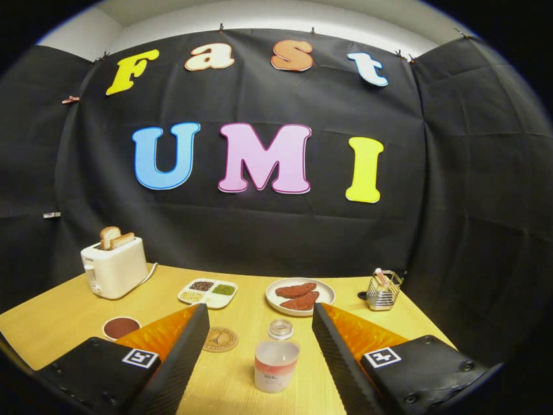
(1) Is the spot at pixel (368, 214) at less than 10 inches from the camera?
(a) Yes
(b) No
Solution: b
(2) Where along the depth axis is the spot at pixel (430, 203), counting from the camera?
(a) 16.2 inches
(b) 65.0 inches
(c) 32.4 inches
Solution: c
(3) Give me the range from the camera to the spot at pixel (114, 259).
(a) 17.4 inches
(b) 34.2 inches
Solution: a
(4) Has the spot at pixel (181, 238) got more than 13 inches of space between it and the camera?
(a) No
(b) Yes
Solution: b
(5) how far away is the spot at pixel (263, 109) from the spot at pixel (388, 193)
(a) 42.0 inches
(b) 25.7 inches
Solution: b
(6) Compute the depth of the spot at pixel (388, 193) in camera coordinates.
(a) 33.0 inches
(b) 58.9 inches
Solution: a
(7) I want to know how far the spot at pixel (263, 109) is from the camera.
(a) 14.9 inches
(b) 30.6 inches
Solution: b
(8) what is distance of the spot at pixel (298, 204) to the camera
(a) 8.9 inches
(b) 4.7 inches
(c) 32.0 inches
(d) 16.9 inches
Solution: c
